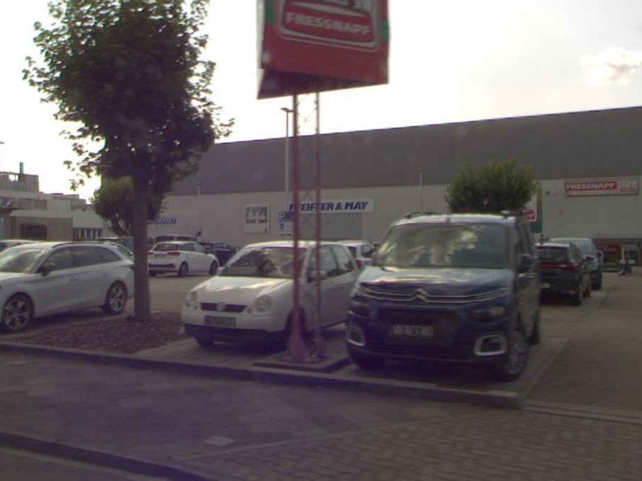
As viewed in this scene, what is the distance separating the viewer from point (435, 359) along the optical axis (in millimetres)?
7700

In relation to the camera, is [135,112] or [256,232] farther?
[256,232]

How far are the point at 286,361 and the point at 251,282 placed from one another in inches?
66.7

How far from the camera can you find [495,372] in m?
7.83

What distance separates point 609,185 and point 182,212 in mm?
40117

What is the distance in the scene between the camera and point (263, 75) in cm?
787

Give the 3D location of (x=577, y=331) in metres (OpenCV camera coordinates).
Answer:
(4.08, 1.43, 12.32)

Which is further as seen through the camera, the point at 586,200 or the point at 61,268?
the point at 586,200

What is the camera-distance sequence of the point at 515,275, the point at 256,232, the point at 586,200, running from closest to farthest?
the point at 515,275 → the point at 586,200 → the point at 256,232

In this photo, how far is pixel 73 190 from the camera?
1175 centimetres

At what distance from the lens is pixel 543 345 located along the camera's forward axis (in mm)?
10822

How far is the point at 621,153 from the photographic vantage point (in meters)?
59.3

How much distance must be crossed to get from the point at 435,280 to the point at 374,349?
97 cm

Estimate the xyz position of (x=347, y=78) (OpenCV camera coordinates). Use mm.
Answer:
(283, -1807, 8311)

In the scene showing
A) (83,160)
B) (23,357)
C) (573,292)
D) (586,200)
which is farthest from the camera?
(586,200)

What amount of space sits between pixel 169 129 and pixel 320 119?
3.78 meters

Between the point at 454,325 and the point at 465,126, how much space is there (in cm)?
5814

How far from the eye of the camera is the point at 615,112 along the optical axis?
195ft

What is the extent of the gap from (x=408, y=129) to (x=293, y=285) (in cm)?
5828

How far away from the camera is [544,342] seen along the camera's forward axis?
11.0 metres

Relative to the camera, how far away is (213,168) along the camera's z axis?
73.2m

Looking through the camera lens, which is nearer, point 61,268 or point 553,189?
point 61,268

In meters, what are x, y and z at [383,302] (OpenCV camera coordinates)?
(0.64, 0.64, 7.75)
